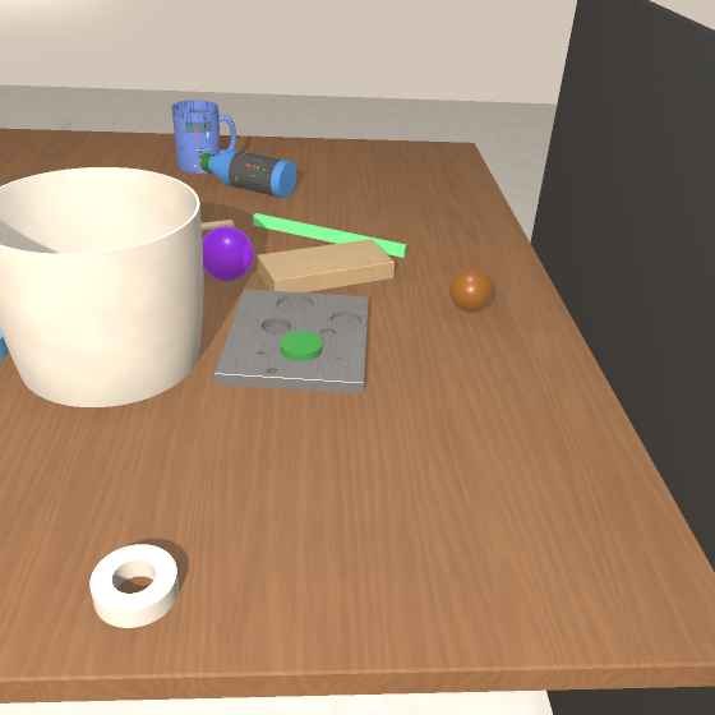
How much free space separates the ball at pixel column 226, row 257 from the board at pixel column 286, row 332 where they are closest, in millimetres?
28 mm.
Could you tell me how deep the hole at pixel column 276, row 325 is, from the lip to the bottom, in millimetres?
10 mm.
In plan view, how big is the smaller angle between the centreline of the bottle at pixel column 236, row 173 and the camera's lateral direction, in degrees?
25 degrees.
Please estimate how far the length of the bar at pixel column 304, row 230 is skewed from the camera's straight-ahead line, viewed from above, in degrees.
71 degrees.
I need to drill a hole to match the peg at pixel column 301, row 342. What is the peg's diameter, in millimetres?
47 mm.
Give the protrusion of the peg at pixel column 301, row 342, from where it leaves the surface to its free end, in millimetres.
9 mm.
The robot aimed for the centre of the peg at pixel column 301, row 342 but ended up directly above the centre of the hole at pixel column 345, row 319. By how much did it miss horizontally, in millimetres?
84 mm.
